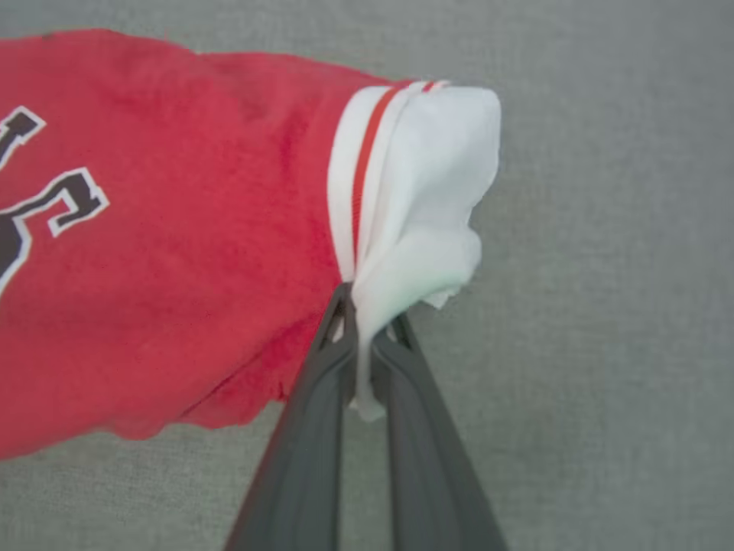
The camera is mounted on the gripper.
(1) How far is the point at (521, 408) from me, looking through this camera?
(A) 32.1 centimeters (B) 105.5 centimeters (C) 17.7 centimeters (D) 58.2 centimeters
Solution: C
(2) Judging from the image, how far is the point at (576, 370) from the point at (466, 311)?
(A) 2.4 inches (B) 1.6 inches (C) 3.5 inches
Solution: A
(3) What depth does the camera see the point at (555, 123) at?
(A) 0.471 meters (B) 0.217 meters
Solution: B
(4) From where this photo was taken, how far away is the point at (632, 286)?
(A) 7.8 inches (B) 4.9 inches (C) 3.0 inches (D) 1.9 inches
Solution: A
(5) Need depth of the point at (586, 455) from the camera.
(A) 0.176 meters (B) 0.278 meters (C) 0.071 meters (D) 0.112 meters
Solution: A
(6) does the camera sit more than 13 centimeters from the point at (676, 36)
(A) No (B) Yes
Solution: B
